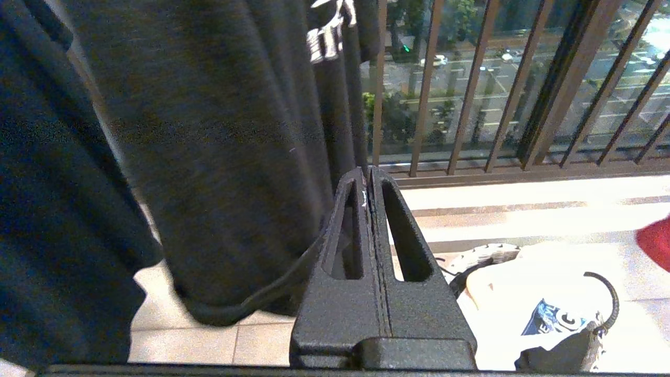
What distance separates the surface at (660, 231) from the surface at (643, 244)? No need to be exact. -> 0.07 m or so.
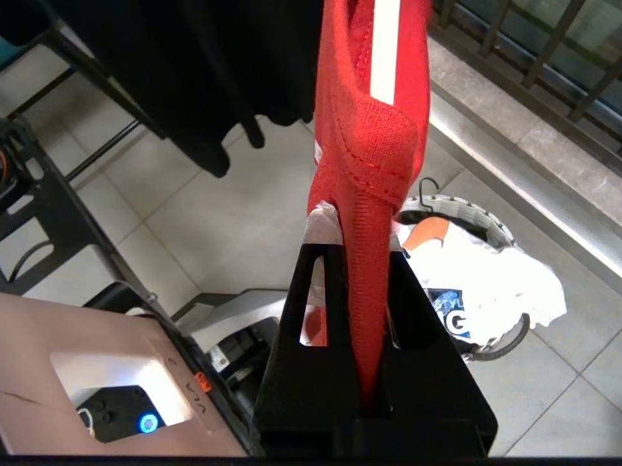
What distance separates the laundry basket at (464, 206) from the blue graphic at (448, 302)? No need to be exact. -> 0.20 m or so.
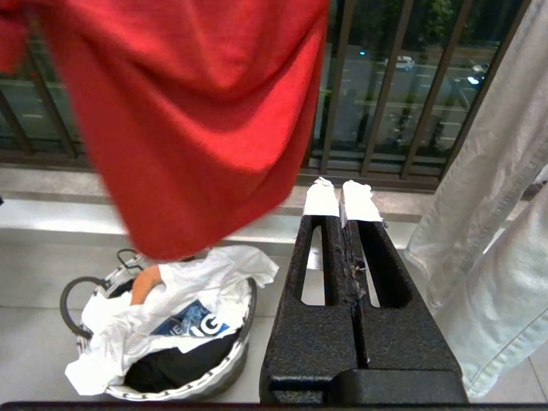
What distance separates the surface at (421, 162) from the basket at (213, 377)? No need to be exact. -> 0.83 m or so.
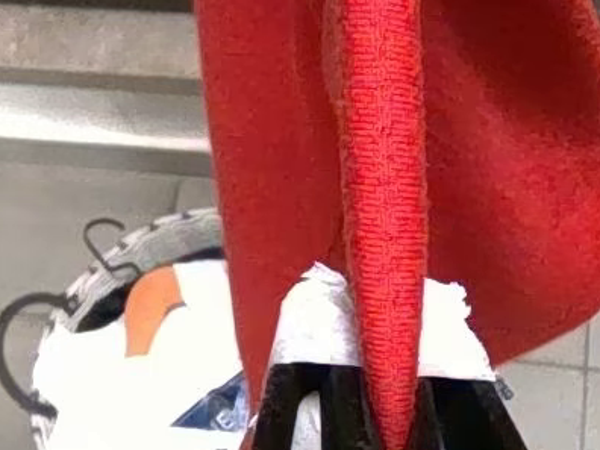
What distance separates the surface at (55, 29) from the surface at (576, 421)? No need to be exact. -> 0.81 m or so.
